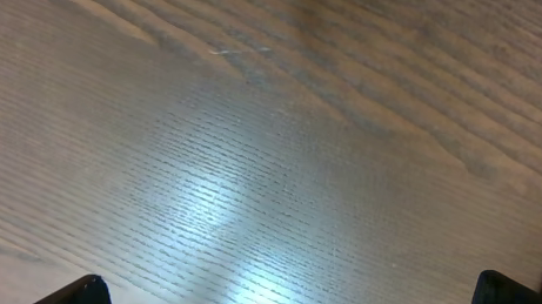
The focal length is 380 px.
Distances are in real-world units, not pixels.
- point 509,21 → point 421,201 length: 12.7 cm
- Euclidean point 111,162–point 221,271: 11.2 cm
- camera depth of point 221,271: 28.3 cm
